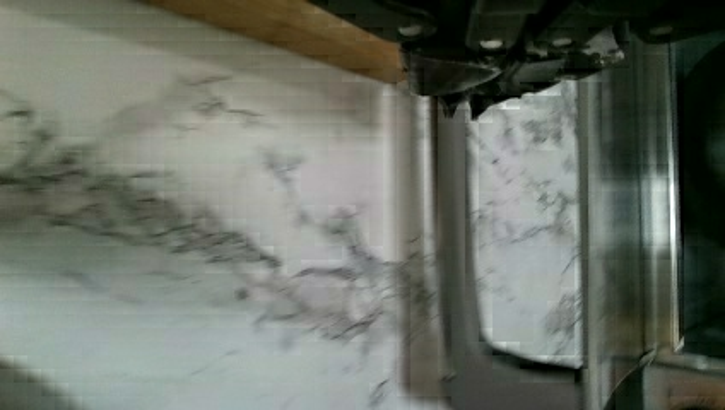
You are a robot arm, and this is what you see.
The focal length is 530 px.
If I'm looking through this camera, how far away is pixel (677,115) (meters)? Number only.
0.346
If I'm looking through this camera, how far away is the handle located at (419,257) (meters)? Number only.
0.251
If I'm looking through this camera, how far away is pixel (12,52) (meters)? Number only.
0.147
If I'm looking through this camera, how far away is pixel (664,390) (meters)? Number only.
0.319
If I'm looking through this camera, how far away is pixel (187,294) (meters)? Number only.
0.177
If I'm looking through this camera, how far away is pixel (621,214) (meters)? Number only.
0.336
